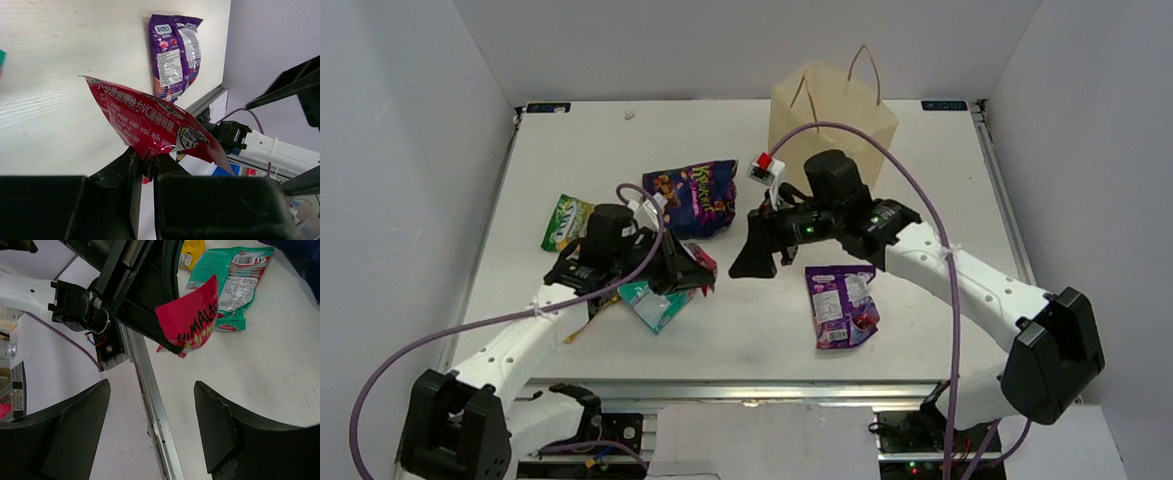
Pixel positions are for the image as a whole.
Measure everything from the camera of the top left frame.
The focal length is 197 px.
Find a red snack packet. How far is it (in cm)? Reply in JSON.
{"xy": [150, 122], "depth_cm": 10.8}
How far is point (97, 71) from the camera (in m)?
0.265
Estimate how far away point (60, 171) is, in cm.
25.5
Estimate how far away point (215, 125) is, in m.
0.549
